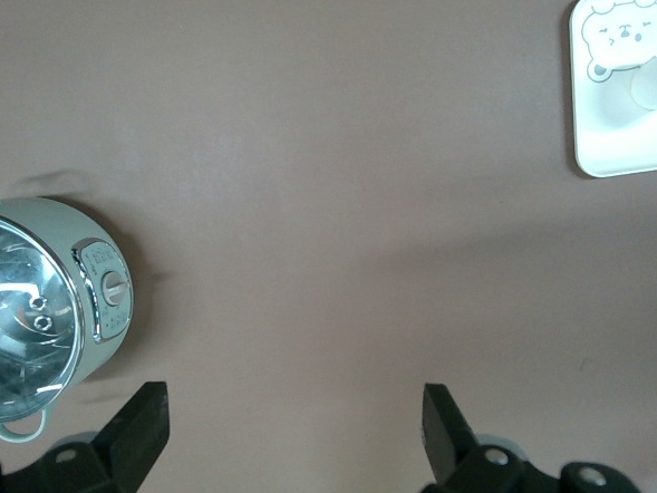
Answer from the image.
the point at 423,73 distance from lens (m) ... 0.535
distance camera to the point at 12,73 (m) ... 0.539
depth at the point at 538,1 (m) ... 0.521
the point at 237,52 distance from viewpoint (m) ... 0.533
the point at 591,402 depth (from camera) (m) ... 0.607
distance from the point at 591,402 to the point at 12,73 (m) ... 0.890
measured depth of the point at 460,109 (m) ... 0.542
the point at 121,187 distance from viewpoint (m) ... 0.562
